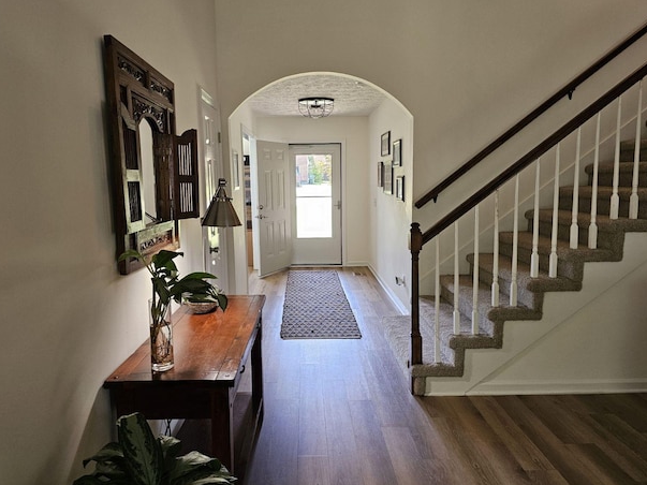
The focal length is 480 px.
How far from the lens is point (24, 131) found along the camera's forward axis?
1180mm

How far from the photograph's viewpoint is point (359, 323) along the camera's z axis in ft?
15.0

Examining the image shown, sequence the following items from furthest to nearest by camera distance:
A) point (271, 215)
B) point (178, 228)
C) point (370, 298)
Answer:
1. point (271, 215)
2. point (370, 298)
3. point (178, 228)

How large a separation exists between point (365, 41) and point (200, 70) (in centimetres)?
130

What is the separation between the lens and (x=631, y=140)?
370 cm

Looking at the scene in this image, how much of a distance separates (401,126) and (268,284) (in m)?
2.81

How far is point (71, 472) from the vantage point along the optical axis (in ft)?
4.67

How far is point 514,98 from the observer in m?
3.70

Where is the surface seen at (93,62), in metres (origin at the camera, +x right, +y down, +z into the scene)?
(-0.78, -0.61, 1.61)

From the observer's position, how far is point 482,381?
303 centimetres

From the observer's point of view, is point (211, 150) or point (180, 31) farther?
point (211, 150)

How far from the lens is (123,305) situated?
1.87 m

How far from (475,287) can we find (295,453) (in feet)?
4.66

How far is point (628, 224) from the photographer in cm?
285

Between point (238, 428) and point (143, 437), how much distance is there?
1.25 metres

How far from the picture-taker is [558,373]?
3.04 metres

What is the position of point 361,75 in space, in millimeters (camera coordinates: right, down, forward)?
(288, -1285, 3656)

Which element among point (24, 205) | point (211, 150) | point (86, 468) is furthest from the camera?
point (211, 150)

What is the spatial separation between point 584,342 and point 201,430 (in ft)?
7.77

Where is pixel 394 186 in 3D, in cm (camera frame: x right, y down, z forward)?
(75, -60, 507)

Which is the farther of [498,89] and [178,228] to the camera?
[498,89]

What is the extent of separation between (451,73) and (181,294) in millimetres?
2881

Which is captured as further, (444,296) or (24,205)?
(444,296)
